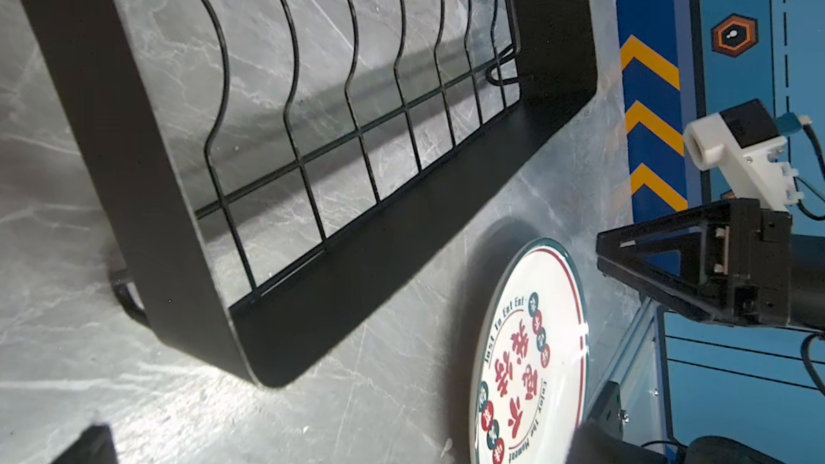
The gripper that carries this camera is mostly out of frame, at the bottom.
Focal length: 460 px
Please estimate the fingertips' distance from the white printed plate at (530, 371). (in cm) Approx. 33.3 cm
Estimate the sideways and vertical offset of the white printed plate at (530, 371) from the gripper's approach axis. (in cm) Right by 14.9 cm, down by 20.9 cm
